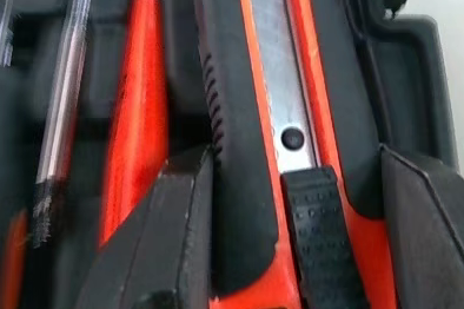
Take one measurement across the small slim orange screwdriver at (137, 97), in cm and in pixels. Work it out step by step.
Physical size ≈ 1.2 cm
Opposite edges: (118, 95), (167, 101)
Apparent size = √((167 - 118)² + (101 - 95)²) = 49 px
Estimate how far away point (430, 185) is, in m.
0.079
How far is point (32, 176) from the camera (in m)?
0.104
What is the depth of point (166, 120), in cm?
10.8
